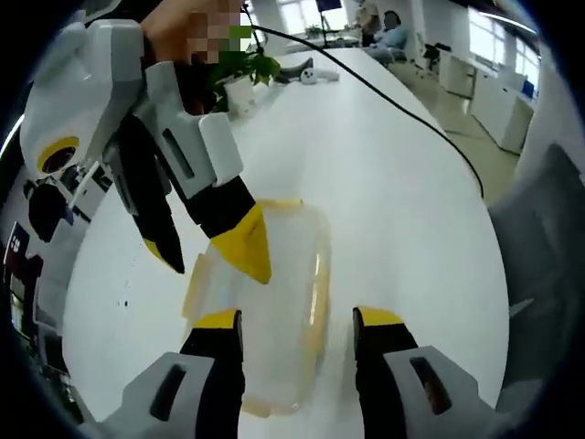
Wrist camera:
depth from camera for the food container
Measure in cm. 19.7 centimetres
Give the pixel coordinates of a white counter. <384, 173>
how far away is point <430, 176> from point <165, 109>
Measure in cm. 32.1 centimetres
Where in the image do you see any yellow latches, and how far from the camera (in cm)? <196, 283>, 22.5 centimetres
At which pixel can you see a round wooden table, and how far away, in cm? can't see any round wooden table
